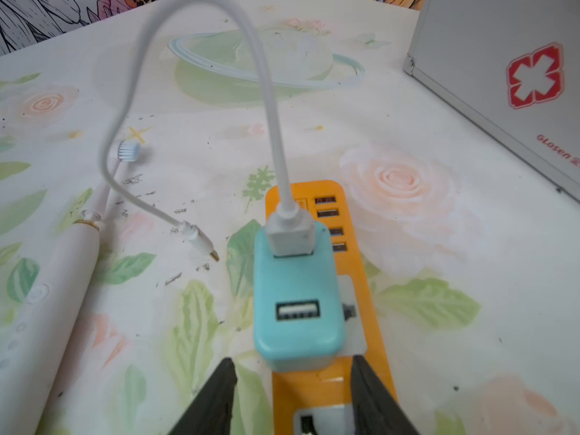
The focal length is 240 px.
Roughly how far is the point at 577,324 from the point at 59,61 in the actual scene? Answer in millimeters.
560 mm.
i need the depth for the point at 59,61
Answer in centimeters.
33.2 cm.
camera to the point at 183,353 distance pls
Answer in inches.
5.0 in.
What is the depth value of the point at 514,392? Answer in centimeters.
11.3 cm.
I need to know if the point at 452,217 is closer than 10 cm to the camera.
Nope.
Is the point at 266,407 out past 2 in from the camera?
Yep.
